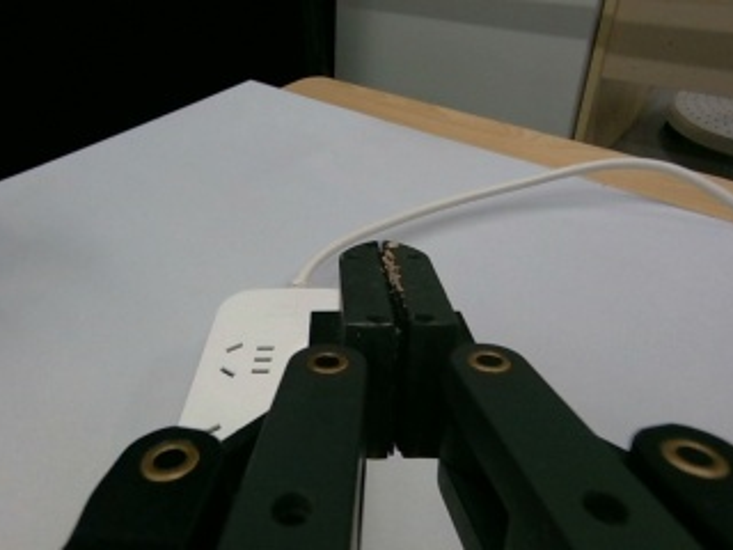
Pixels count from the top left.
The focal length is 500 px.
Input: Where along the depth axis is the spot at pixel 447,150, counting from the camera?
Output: 41.3 cm
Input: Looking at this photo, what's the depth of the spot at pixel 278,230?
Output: 33.3 cm
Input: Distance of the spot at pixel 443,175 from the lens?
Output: 37.9 cm
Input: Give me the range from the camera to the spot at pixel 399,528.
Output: 18.3 cm
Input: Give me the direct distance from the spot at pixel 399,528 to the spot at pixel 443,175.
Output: 26.2 cm
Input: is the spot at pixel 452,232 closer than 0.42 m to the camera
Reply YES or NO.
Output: YES
